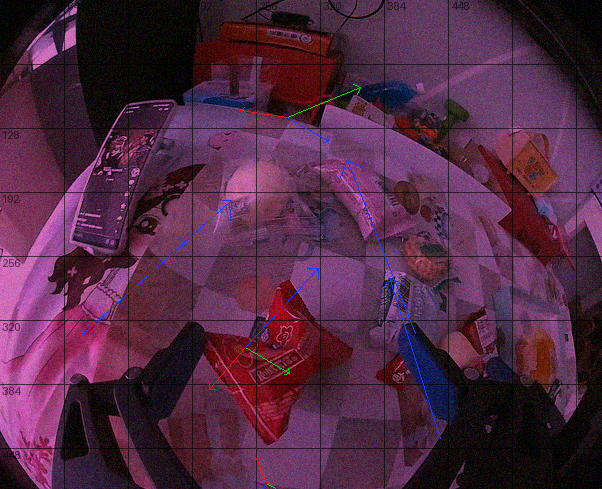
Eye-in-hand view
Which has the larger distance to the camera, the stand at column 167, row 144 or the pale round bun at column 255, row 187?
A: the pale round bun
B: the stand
B
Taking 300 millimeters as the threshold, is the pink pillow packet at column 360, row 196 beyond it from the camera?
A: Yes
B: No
B
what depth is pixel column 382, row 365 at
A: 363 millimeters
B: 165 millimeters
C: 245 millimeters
B
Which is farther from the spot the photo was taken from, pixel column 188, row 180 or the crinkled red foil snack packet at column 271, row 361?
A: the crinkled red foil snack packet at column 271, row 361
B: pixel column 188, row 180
B
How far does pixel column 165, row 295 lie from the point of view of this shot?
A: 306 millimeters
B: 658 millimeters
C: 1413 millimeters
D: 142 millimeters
D
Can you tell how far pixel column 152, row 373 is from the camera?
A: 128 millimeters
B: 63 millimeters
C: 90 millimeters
B
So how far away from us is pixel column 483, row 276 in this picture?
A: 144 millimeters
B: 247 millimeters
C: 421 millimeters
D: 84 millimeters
B
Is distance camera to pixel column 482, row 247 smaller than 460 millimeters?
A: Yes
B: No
A
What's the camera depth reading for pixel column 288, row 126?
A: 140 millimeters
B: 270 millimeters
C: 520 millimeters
B
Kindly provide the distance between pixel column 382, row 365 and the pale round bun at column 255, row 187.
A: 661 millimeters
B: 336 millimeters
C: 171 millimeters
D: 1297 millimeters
C
